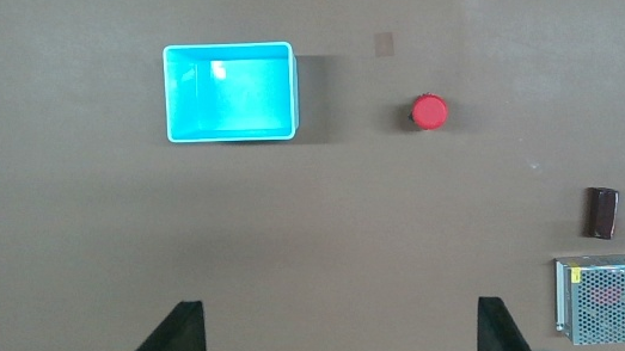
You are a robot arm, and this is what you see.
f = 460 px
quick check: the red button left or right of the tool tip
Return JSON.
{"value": "right"}
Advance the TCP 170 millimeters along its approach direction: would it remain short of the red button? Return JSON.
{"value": true}
